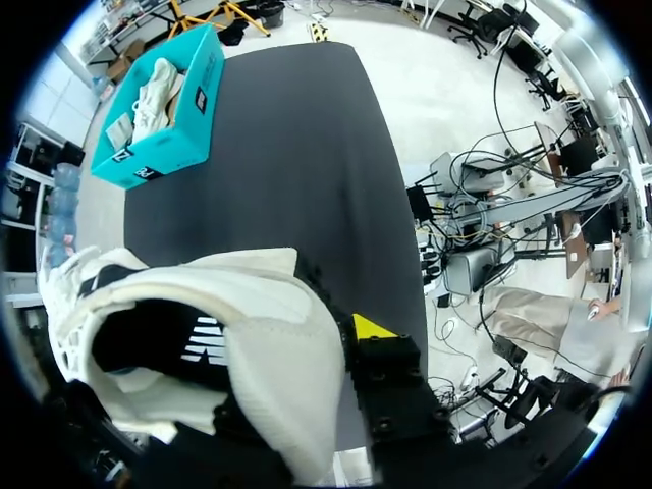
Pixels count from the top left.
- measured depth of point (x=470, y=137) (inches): 53.9
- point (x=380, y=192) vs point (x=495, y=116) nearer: point (x=380, y=192)
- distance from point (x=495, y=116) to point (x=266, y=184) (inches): 93.3
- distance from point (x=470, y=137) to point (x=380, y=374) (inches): 75.9
